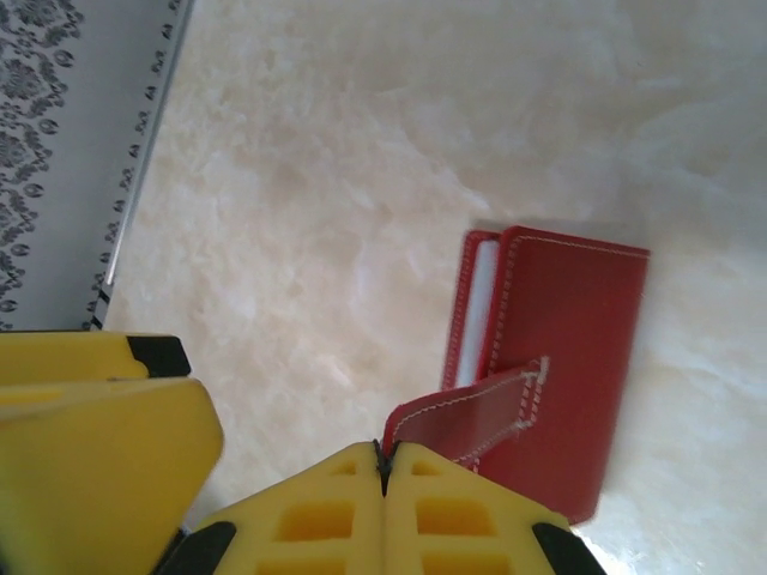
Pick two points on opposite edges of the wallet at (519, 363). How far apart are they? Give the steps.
True size ≈ 8.0 cm
Endpoints: (447, 346), (622, 389)
Size in pixels = sqrt((622 - 447)^2 + (389 - 346)^2) = 180 px
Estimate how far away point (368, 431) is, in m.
0.260
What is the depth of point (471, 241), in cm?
22.6
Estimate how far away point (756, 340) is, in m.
0.166
